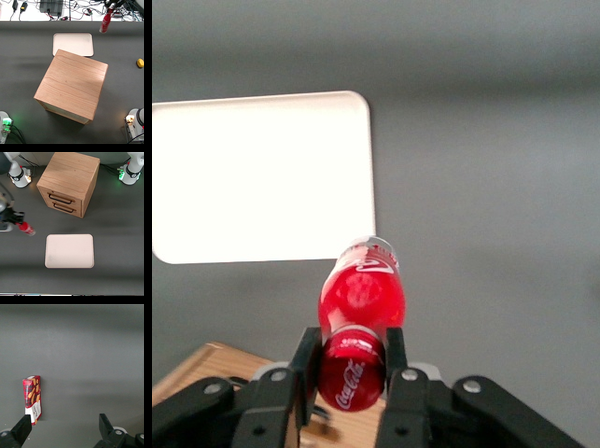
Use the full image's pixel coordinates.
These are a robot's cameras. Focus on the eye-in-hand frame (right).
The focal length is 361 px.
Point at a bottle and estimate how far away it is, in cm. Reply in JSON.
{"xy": [358, 299], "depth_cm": 17.9}
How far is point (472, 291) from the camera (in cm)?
60.3
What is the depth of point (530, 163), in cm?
56.9
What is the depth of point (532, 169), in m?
0.570
